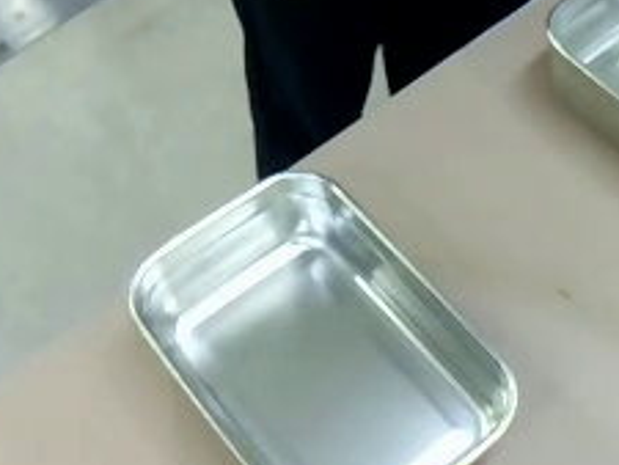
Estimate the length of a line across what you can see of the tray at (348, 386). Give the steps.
Actual size ≈ 12.8 cm
Opposite edges: (220, 431), (417, 276)
Size in pixels = √((417 - 220)² + (431 - 276)²) = 251 px
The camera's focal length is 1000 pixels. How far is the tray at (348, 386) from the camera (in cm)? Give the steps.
Depth = focal length · actual size / size in pixels = 1000 · 12.8 / 251 = 51.0 cm
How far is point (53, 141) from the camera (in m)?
1.74
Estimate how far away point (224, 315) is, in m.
0.54
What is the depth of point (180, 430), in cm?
51.1
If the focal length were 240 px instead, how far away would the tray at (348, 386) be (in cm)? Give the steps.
Depth = focal length · actual size / size in pixels = 240 · 12.8 / 251 = 12.2 cm
